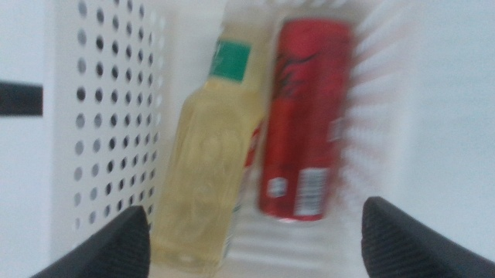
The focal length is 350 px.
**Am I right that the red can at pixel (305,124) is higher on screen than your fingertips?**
yes

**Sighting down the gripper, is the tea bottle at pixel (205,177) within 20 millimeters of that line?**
no

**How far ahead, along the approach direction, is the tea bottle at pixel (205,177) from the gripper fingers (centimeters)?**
10.9 centimeters

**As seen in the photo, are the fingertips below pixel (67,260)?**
no

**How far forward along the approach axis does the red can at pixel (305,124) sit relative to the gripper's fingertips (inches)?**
5.2 inches

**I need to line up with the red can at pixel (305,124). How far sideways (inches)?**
right: 1.5 inches

